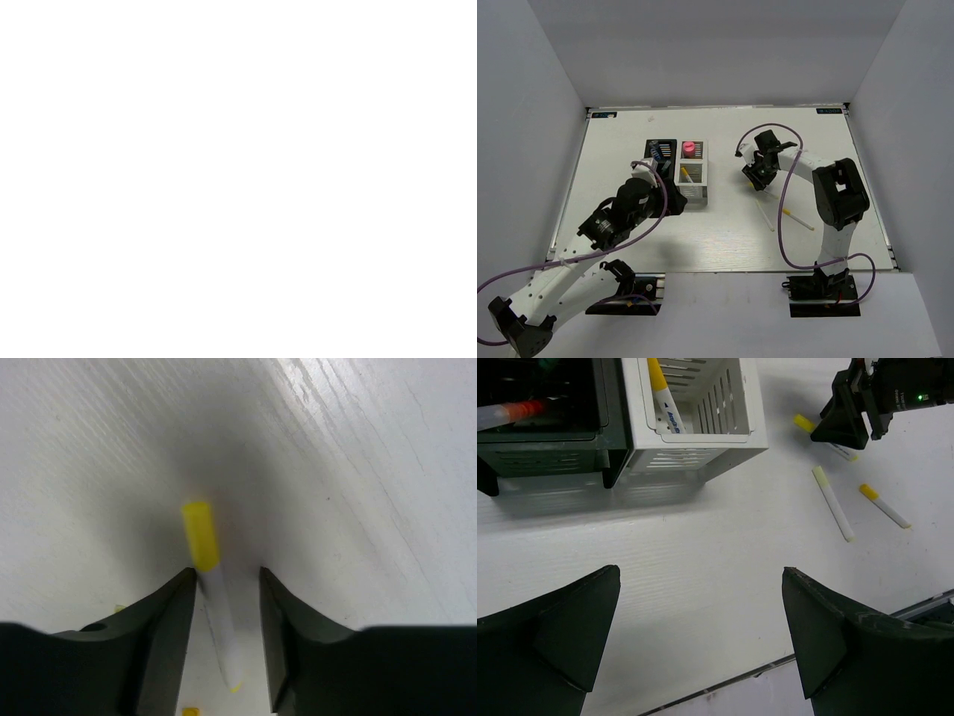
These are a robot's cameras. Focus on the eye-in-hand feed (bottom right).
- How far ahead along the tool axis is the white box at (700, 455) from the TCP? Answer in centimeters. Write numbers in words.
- Fourteen centimetres.
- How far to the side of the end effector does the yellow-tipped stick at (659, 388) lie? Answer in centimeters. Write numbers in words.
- Four centimetres to the left.
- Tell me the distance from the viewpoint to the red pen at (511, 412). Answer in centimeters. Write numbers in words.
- Eighteen centimetres.
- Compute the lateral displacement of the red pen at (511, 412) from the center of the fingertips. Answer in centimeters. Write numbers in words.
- Twelve centimetres to the left.
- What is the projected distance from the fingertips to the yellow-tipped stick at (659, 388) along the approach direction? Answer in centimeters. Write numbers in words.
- Sixteen centimetres.
